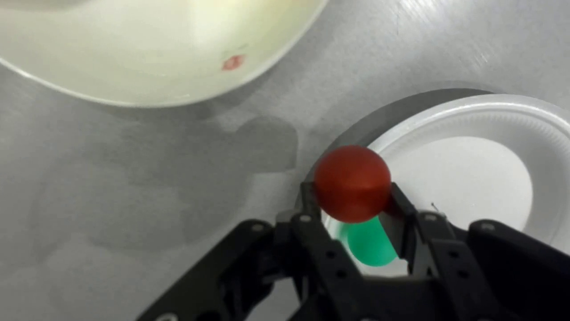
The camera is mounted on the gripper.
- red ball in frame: yes
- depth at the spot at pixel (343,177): 5.9 inches
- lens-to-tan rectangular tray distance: not found
